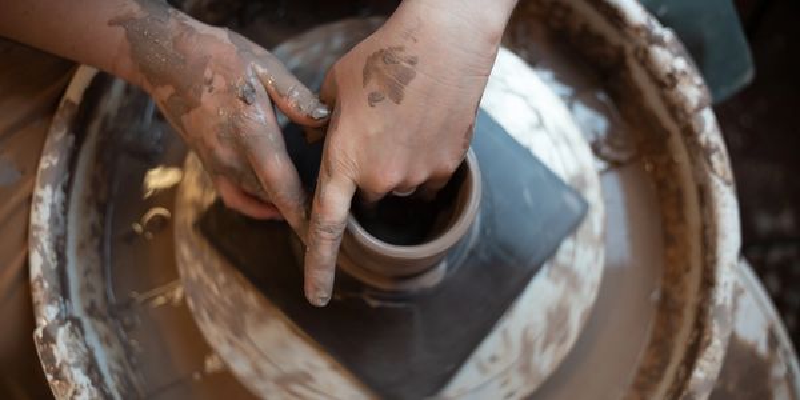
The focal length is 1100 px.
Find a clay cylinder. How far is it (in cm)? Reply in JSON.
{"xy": [403, 240], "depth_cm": 66.9}
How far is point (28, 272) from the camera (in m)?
0.694
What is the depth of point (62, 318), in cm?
67.3
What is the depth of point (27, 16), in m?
0.652
